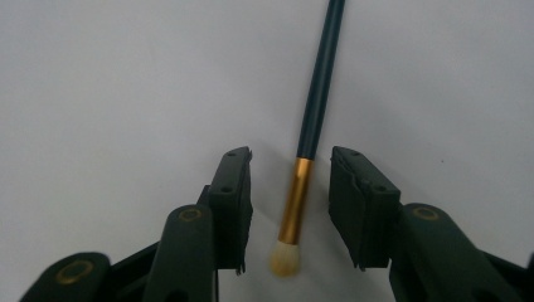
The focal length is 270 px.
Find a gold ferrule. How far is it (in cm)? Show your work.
Pixel: (291, 220)
Edges: (287, 243), (306, 159)
Span in the image = sqrt((306 - 287)^2 + (243 - 159)^2) = 86 px
Actual span: about 3.4 cm
Distance from the camera = focal length * actual span / span in the image = 270 * 3.4 / 86 = 10.7 cm
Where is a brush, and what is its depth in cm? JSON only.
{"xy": [284, 256], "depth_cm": 11.1}
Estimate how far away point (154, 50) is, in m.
0.13
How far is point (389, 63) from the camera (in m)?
0.12
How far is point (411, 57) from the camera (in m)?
0.12
